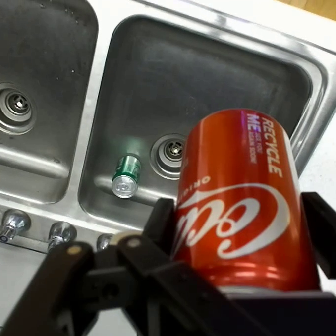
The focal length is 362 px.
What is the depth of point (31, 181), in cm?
80.9
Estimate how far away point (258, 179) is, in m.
0.143
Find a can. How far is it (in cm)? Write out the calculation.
Pixel: (235, 198)
Edges: (177, 200), (300, 200)
Apparent span = 300 - 177 = 123 px
True span ~ 5.1 cm
Depth = focal length * true span / apparent span = 362 * 5.1 / 123 = 15.0 cm
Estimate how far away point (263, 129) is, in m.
0.167
